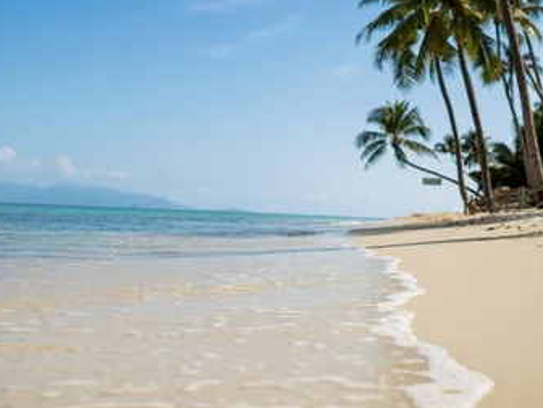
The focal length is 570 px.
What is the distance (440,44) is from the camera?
2436 centimetres

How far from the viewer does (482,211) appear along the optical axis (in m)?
25.2

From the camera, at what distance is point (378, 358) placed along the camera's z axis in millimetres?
3000

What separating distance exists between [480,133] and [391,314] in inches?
864

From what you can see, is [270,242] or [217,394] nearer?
[217,394]

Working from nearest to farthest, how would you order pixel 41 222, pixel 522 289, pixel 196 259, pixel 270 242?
1. pixel 522 289
2. pixel 196 259
3. pixel 270 242
4. pixel 41 222

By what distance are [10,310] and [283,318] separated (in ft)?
7.06

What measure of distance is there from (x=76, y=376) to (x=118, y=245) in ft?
37.2

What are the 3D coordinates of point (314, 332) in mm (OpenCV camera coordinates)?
(267, 822, 3611)

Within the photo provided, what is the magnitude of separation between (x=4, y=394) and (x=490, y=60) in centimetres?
2693

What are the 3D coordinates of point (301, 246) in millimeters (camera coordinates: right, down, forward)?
(750, 1129, 14773)

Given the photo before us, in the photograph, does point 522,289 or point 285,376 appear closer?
point 285,376

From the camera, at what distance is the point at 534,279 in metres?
5.83

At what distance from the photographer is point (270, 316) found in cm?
417

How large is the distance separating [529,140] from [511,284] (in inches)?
546

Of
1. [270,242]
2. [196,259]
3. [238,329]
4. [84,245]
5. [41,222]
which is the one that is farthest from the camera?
[41,222]

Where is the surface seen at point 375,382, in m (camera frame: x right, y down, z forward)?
(0.47, 0.81, 2.58)

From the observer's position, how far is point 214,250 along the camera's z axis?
12986 millimetres

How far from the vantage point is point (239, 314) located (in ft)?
13.9

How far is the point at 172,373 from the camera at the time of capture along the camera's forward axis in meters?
2.68

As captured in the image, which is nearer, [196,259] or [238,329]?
[238,329]

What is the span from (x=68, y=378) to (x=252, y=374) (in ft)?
2.86

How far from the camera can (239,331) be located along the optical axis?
12.0ft
